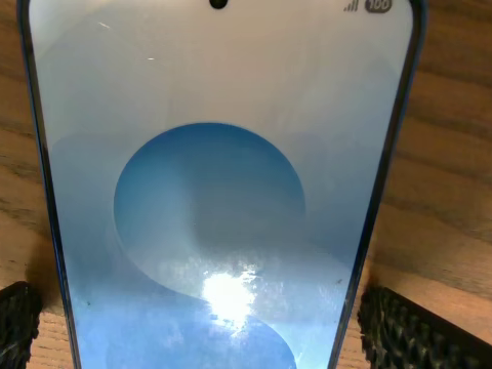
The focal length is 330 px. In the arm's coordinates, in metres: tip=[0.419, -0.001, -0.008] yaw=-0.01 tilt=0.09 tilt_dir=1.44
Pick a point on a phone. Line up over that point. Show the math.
Phone: at (218, 104)
Spot straight below the gripper: (198, 302)
Offset right in the image: about 0.003 m
Offset up in the image: about 0.057 m
Image right, in the arm's axes = (cos(yaw), sin(yaw)) = (cos(-0.01), sin(-0.01)) = (1.000, -0.010)
Image up, in the arm's axes = (-sin(yaw), cos(yaw)) = (0.010, 1.000)
Move = offset right * image right + offset up * image up = 0.003 * (1.000, -0.010) + 0.057 * (0.010, 1.000) = (0.004, 0.057) m
New position = tip + move = (0.419, -0.001) + (0.004, 0.057) = (0.423, 0.056) m
Length of the move = sqrt(0.004^2 + 0.057^2) = 0.057 m
Lined up already (within 0.02 m)? 0.057 >= 0.02, so no
